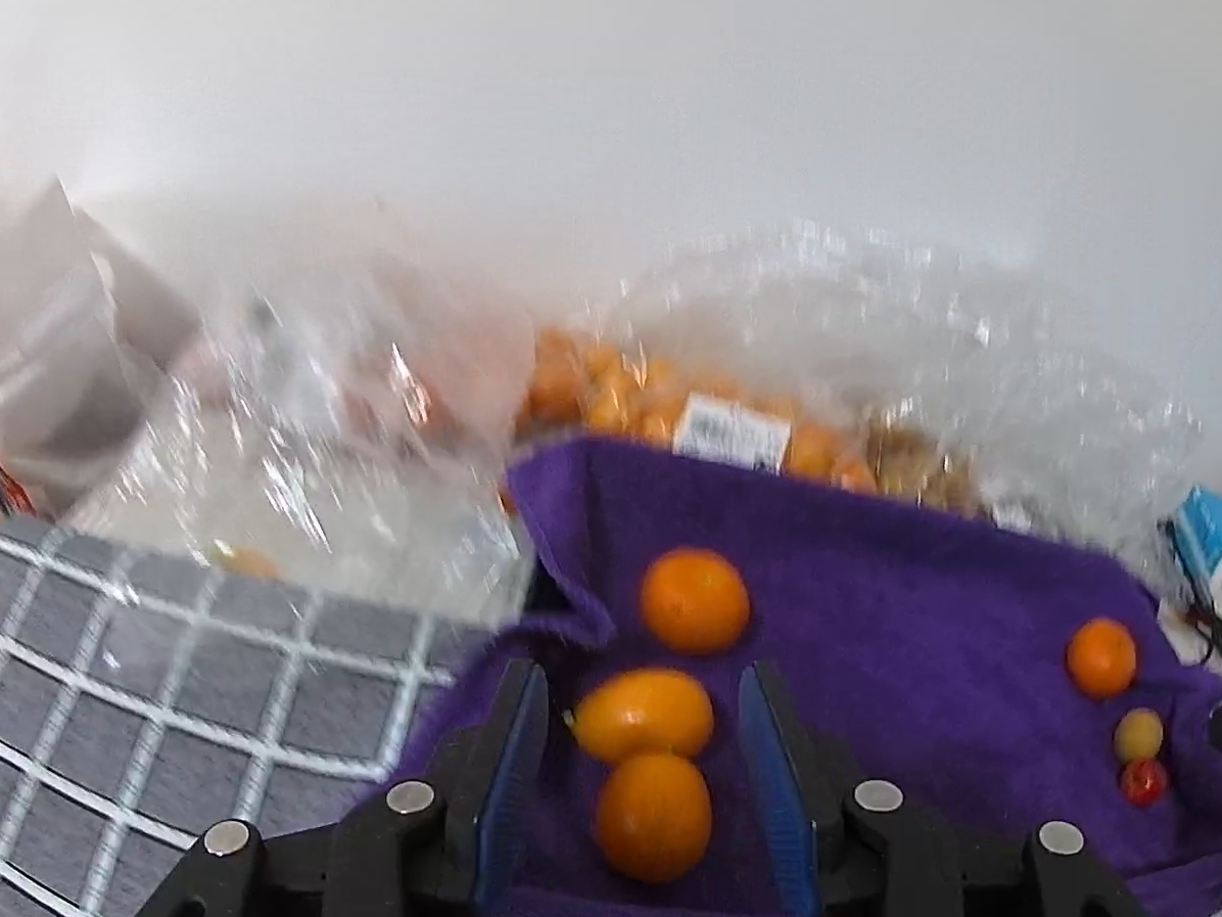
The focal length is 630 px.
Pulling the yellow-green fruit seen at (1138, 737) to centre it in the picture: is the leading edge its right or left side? left
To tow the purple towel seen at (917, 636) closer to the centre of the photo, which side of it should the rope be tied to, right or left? left
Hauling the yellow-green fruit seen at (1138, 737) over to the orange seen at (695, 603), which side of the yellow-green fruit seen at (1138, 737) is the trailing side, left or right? right
